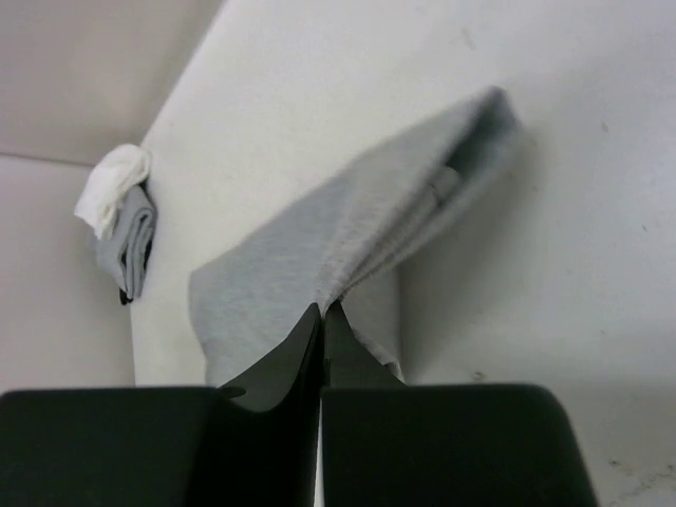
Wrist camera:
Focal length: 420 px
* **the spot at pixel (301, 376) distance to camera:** 8.4 centimeters
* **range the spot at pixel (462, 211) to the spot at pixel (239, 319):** 27.3 centimeters
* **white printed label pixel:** No white printed label visible
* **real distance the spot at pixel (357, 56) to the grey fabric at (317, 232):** 13.0 centimeters
